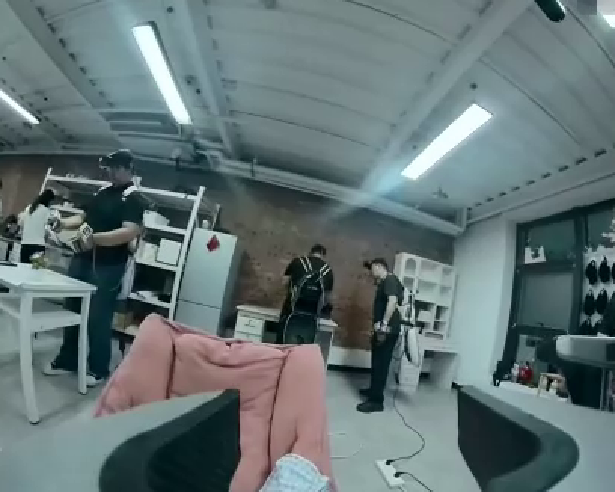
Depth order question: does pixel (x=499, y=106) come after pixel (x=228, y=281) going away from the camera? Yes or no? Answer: No.
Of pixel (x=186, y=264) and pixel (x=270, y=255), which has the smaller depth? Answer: Should be pixel (x=186, y=264).
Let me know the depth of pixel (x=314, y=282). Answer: I'd say 2.20 m.
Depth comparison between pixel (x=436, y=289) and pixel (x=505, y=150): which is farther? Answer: Pixel (x=436, y=289) is the more distant one.
